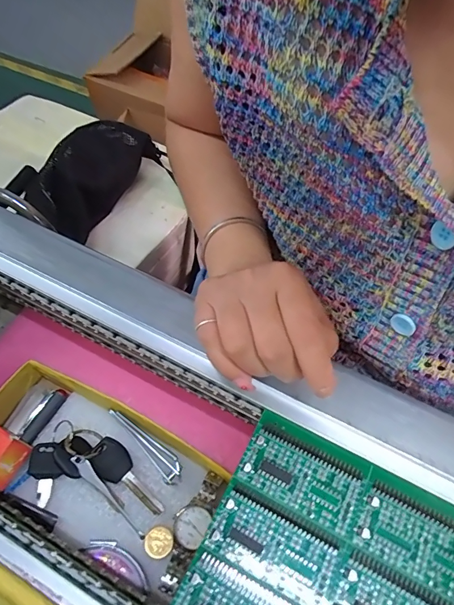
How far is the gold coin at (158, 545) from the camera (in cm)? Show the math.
Edge pixels: (158, 525), (158, 560)
True size ≈ 2.4 cm
Size in the image = 560 − 525 = 35 px
Focal length ≈ 400 px
Distance from the camera = focal length × true size ÷ size in the image = 400 × 2.4 ÷ 35 = 27.4 cm
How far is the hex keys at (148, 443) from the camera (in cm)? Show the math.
Edge pixels: (112, 409), (172, 484)
True size ≈ 7.4 cm
Size in the image = √((172 − 112)² + (484 − 409)²) = 96 px
Distance from the camera = focal length × true size ÷ size in the image = 400 × 7.4 ÷ 96 = 30.8 cm
